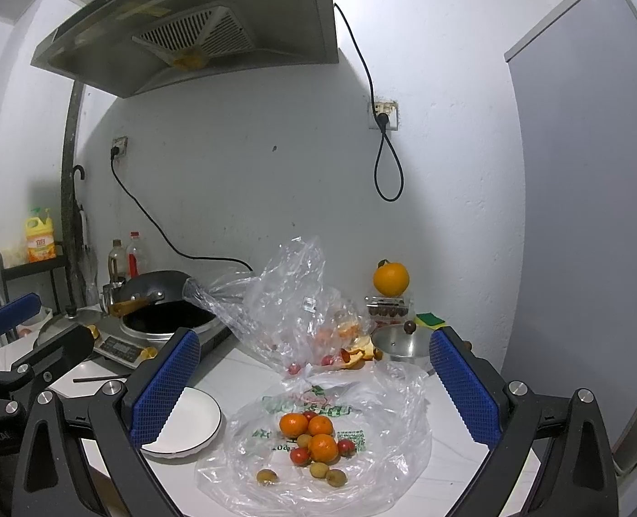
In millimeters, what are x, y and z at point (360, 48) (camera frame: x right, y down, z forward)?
(142, -687, 723)

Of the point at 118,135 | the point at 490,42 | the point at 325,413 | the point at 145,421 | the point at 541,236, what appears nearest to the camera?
the point at 145,421

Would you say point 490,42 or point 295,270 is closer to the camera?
point 295,270

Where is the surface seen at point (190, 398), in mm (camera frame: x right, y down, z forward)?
(-231, 258, 428)

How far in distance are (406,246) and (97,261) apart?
49.09 inches

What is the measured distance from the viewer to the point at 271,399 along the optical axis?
455 millimetres

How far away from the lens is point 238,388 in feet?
1.665

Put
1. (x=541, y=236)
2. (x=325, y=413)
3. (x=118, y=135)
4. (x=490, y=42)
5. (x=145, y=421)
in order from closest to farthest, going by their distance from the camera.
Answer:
1. (x=145, y=421)
2. (x=325, y=413)
3. (x=541, y=236)
4. (x=490, y=42)
5. (x=118, y=135)

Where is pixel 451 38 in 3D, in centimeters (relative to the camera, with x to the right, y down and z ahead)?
(47.7, -76.8, 67.4)

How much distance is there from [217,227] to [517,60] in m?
1.029

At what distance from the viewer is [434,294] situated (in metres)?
0.834

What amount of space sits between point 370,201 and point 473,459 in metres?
0.706

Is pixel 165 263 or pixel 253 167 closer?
pixel 253 167

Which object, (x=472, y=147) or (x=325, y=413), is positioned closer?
(x=325, y=413)

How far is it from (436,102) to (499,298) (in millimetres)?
686

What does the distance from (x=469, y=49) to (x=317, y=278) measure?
946mm

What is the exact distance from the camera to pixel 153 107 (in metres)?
0.825

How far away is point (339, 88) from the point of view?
29.86 inches

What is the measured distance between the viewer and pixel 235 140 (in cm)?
81.9

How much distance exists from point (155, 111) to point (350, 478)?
1.209 metres

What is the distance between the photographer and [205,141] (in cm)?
82.9

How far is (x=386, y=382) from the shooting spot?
0.426 meters

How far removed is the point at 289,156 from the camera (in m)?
0.811
